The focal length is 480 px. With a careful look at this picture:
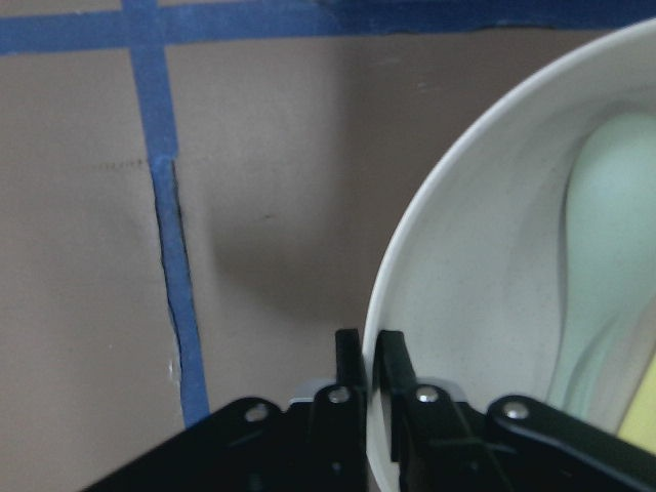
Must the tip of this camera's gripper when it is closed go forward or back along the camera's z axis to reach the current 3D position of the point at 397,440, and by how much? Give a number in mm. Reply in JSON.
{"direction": "back", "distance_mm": 37}

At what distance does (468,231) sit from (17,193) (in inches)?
5.67

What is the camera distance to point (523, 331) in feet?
0.567

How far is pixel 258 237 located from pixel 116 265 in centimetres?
4.9

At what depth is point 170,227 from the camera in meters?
0.157

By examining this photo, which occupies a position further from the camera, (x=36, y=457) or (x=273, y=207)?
(x=36, y=457)

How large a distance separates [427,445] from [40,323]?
143 millimetres

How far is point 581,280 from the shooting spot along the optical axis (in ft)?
0.531

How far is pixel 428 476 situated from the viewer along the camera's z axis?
0.083 meters

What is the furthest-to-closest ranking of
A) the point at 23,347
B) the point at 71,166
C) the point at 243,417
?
1. the point at 23,347
2. the point at 71,166
3. the point at 243,417

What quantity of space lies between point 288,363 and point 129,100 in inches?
4.04

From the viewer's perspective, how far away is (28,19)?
13.4 cm

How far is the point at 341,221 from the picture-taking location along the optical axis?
0.519ft

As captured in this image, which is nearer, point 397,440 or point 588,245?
point 397,440

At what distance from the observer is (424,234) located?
0.153 meters

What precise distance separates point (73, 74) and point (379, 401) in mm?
133

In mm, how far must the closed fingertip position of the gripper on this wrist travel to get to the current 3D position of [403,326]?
16

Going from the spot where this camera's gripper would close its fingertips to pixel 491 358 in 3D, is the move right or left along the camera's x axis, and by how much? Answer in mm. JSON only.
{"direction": "right", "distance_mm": 45}

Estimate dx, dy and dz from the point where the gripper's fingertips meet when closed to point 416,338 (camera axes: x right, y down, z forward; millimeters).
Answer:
(16, -6, 6)

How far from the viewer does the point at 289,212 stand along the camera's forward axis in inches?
6.16

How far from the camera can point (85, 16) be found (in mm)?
134

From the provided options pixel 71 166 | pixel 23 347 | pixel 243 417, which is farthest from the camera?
pixel 23 347

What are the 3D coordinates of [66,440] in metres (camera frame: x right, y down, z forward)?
(-0.104, 0.075, 0.183)

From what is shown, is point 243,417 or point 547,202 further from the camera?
point 547,202

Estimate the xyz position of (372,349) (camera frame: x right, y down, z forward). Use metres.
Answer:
(0.011, 0.032, 0.146)

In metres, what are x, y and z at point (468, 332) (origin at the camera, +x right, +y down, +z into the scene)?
(0.047, 0.032, 0.170)

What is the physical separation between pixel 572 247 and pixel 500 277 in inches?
0.97
